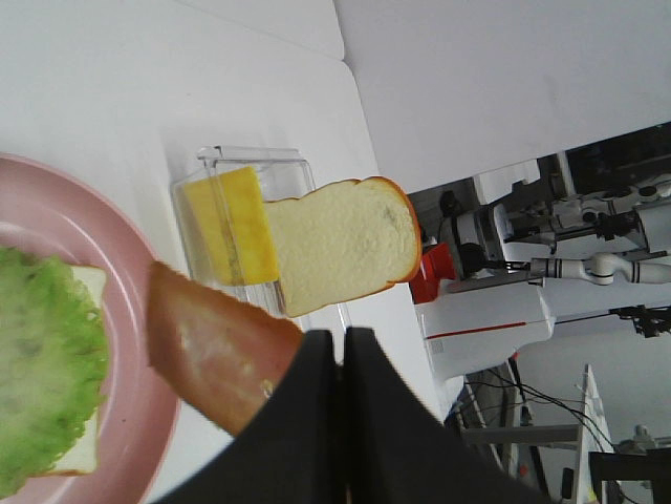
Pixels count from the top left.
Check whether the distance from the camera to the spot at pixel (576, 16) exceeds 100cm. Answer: Nope
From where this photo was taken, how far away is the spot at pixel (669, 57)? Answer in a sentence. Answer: In this image, the depth of the spot at pixel (669, 57) is roughly 58.2cm.
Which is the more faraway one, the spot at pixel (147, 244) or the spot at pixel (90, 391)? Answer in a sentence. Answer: For the spot at pixel (147, 244) versus the spot at pixel (90, 391), the deeper object is the spot at pixel (147, 244).
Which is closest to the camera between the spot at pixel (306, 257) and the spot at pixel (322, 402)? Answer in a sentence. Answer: Of the spot at pixel (306, 257) and the spot at pixel (322, 402), the camera is closer to the spot at pixel (322, 402).
